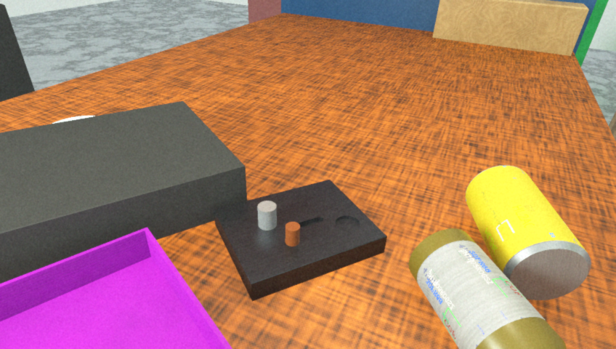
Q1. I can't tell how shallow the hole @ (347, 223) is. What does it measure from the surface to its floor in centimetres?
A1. 0.4

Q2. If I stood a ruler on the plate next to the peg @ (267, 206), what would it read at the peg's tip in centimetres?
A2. 2.2

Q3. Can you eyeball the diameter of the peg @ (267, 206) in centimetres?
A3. 1.7

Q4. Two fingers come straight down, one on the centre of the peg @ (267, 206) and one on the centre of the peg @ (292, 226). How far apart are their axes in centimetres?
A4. 3.4

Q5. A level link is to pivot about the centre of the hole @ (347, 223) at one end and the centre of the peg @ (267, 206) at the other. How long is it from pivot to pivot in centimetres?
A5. 7.8

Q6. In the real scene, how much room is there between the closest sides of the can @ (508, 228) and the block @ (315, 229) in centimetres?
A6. 8.9

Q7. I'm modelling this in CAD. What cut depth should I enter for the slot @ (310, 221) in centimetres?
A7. 0.5

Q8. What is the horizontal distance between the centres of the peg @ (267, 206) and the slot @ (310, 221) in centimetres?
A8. 4.2

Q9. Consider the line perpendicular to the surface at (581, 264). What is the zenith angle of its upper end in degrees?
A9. 90

